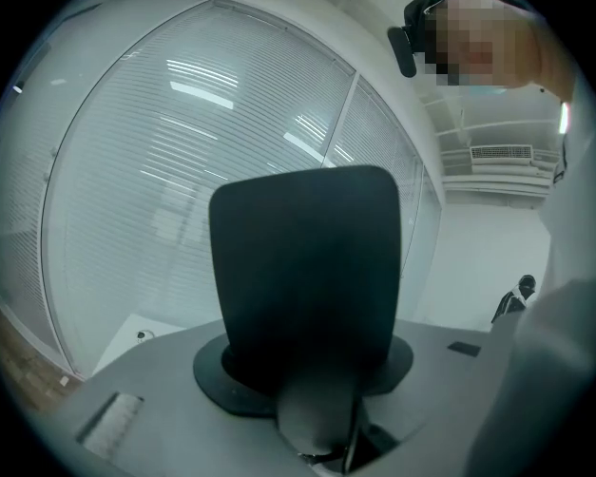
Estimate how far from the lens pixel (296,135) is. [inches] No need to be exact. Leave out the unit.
20
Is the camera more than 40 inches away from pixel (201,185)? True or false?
false
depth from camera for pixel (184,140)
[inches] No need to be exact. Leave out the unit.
13
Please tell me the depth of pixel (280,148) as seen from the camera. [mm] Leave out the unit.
502
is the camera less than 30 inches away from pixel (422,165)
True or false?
false
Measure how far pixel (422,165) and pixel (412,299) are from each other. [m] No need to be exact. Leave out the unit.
1.51
